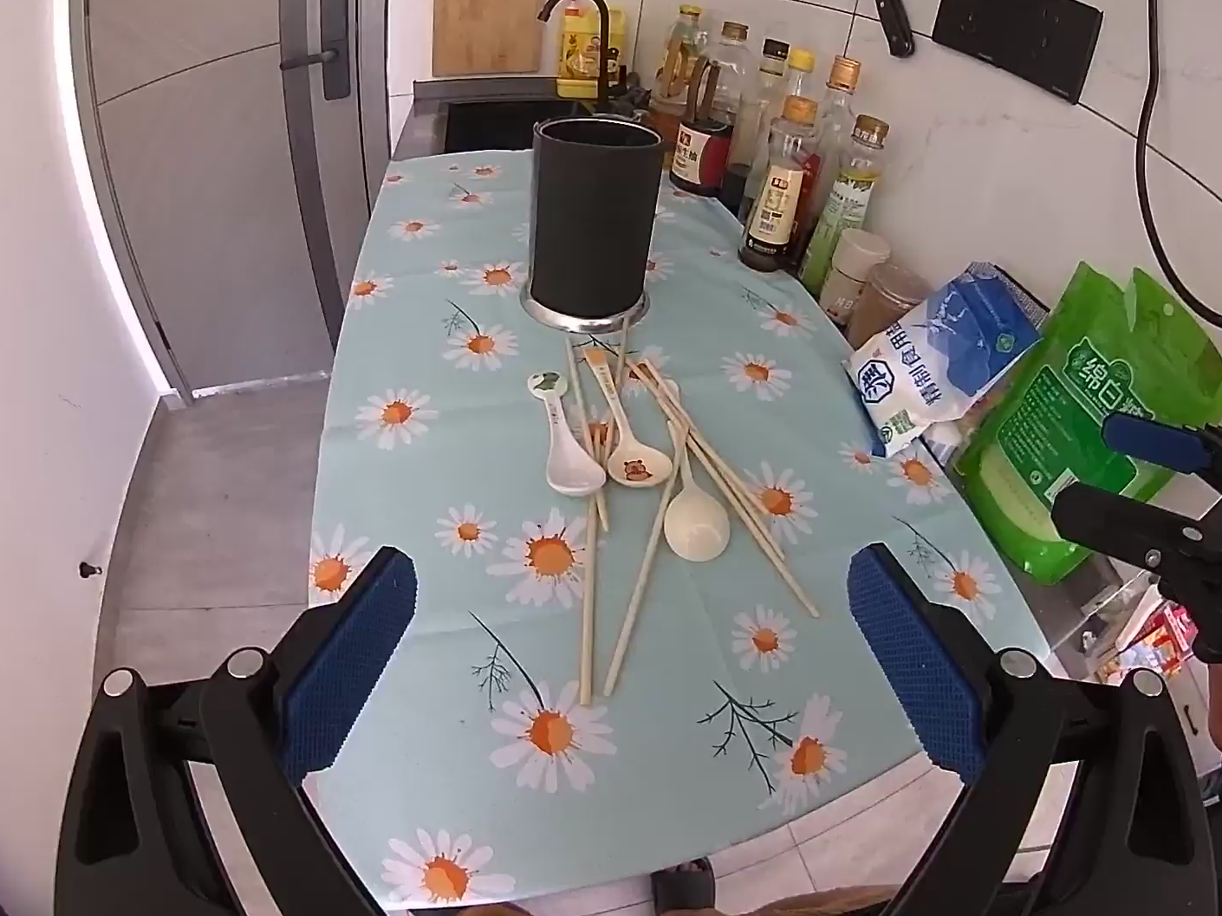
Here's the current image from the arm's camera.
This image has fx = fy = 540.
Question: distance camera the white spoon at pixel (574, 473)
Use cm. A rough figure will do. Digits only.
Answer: 35

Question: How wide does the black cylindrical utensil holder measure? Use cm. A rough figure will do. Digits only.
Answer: 10

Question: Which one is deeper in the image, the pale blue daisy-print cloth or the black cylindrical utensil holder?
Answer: black cylindrical utensil holder

